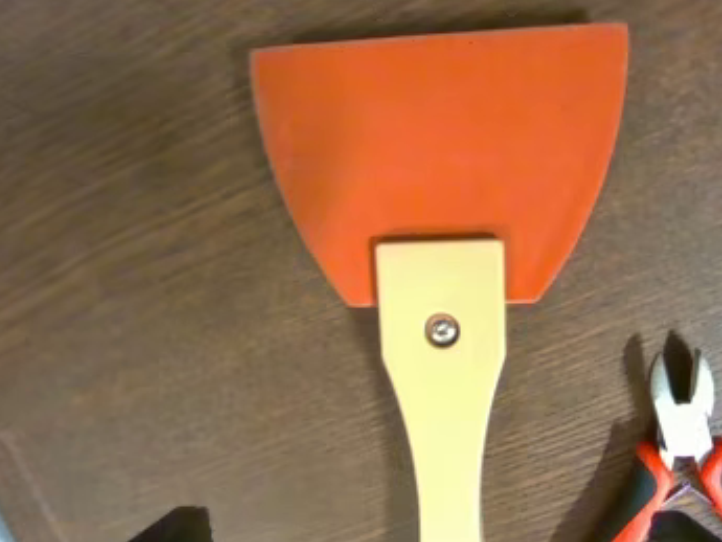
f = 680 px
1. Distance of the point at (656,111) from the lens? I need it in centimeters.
18.0 cm
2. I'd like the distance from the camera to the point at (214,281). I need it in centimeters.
21.4 cm
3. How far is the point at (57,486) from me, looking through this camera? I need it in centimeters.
23.5 cm
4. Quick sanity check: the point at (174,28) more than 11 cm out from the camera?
Yes
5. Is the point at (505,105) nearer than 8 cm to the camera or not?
No
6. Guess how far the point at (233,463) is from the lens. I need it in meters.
0.220 m
